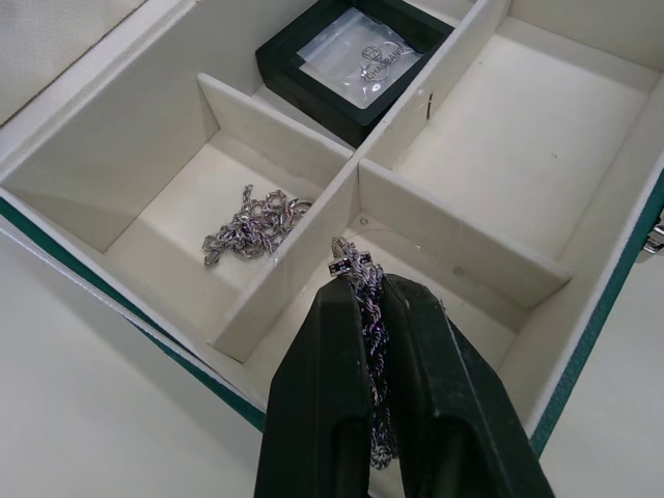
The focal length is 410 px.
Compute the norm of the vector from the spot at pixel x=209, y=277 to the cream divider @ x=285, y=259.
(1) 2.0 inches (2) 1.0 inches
1

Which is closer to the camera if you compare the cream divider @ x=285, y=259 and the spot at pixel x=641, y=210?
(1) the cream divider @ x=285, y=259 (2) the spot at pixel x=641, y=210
2

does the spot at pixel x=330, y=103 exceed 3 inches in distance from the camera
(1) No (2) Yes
2

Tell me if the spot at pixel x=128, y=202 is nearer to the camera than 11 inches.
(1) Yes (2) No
1

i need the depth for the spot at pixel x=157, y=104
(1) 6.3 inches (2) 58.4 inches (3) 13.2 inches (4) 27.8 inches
1

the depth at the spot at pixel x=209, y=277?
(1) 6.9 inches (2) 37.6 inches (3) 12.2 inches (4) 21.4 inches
1

